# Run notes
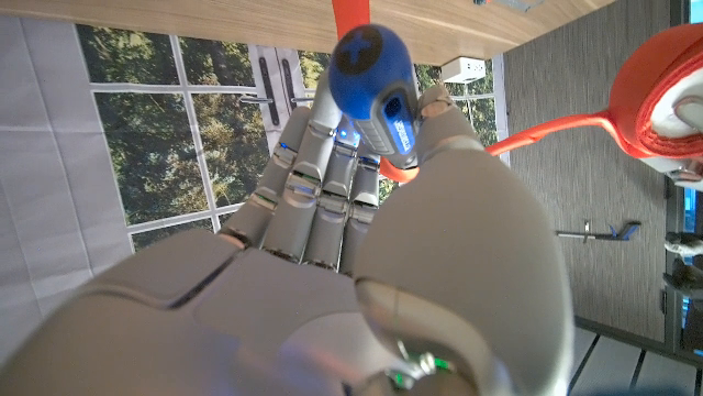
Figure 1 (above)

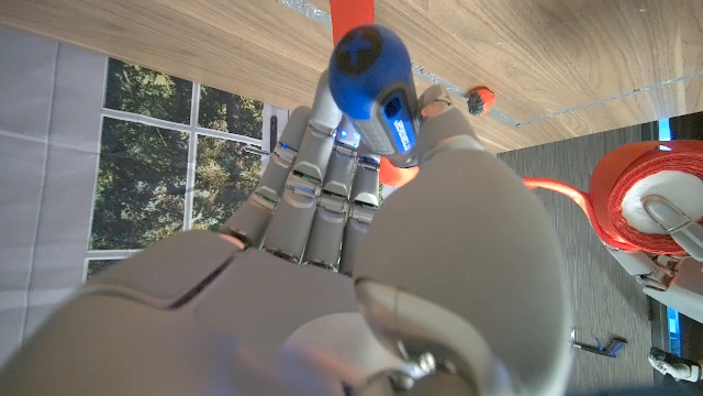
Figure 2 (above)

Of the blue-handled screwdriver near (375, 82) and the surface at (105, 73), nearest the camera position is the blue-handled screwdriver near (375, 82).
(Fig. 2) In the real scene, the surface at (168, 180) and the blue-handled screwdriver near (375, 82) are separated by 0.454 m, point to point.
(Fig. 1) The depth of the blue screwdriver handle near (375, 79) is 0.083 m.
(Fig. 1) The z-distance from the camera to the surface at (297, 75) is 0.520 m.
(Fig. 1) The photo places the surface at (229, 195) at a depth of 0.445 m.
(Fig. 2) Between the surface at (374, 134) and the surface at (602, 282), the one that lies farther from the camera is the surface at (602, 282).
